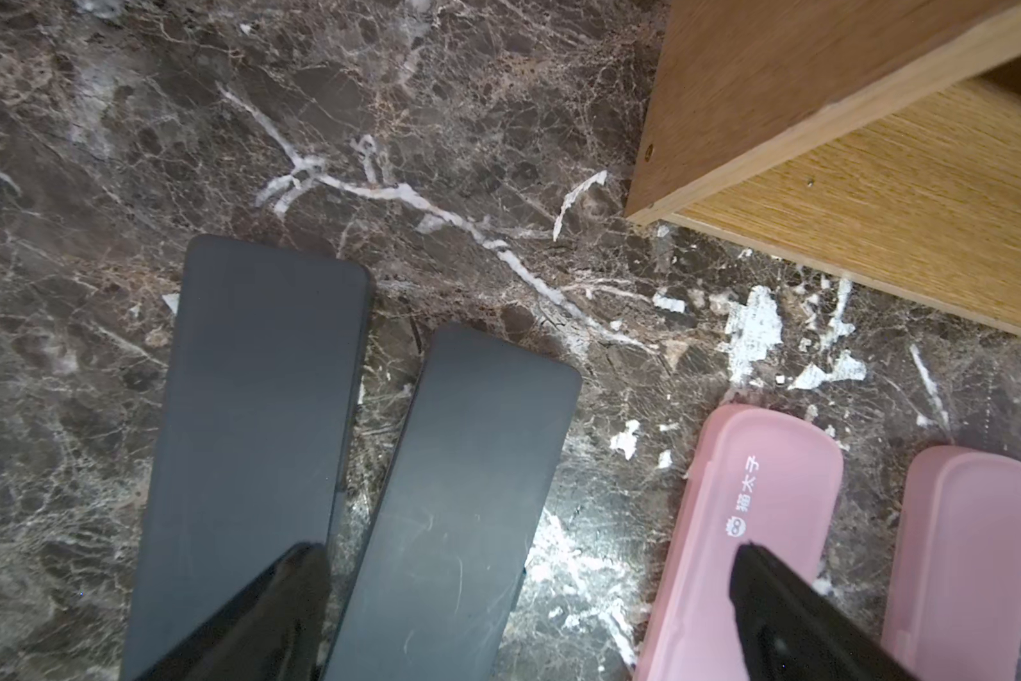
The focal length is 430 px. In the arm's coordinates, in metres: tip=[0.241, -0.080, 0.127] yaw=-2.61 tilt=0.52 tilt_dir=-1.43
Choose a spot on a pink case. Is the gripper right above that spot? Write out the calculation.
Pink case: at (971, 512)
Going straight down, the gripper lands at: (484, 451)
Offset right in the image ≈ 0.263 m
Offset up in the image ≈ -0.046 m
Image right, in the arm's axes = (cos(yaw), sin(yaw)) = (cos(-2.61), sin(-2.61)) = (-0.862, -0.507)
Image up, in the arm's axes = (-sin(yaw), cos(yaw)) = (0.507, -0.862)
Move = offset right × image right + offset up × image up = 0.263 × (-0.862, -0.507) + (-0.046) × (0.507, -0.862) = (-0.250, -0.094) m
Goal = tip + move = (0.241, -0.080) + (-0.250, -0.094) = (-0.009, -0.174) m
Length of the move = √((-0.250)² + (-0.094)²) = 0.267 m
Lined up (within 0.02 m)? 0.267 ≥ 0.02, so no
